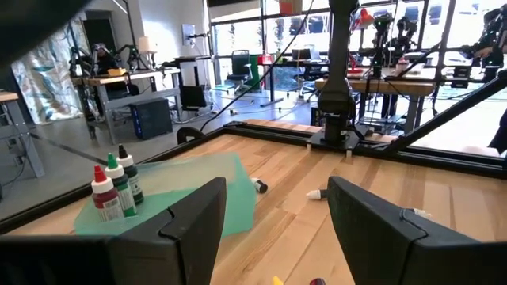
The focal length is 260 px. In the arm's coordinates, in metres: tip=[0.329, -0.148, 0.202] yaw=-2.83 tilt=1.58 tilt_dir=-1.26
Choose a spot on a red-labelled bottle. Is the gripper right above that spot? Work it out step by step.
Red-labelled bottle: pixel (104, 196)
Spot straight below the gripper: below the image
Gap right in the image ~ -0.233 m
Gap up in the image ~ 0.232 m
Image right, in the arm's axes = (cos(yaw), sin(yaw)) = (cos(-2.83), sin(-2.83)) = (-0.952, -0.307)
Image up, in the arm's axes = (-sin(yaw), cos(yaw)) = (0.307, -0.952)
Move = gap right * image right + gap up * image up = -0.233 * (-0.952, -0.307) + 0.232 * (0.307, -0.952) = (0.293, -0.149) m
New position = tip + move = (0.329, -0.148) + (0.293, -0.149) = (0.622, -0.297) m
Length of the move = sqrt(0.293**2 + (-0.149)**2) = 0.329 m
Lined up (within 0.02 m)? 0.329 >= 0.02, so no
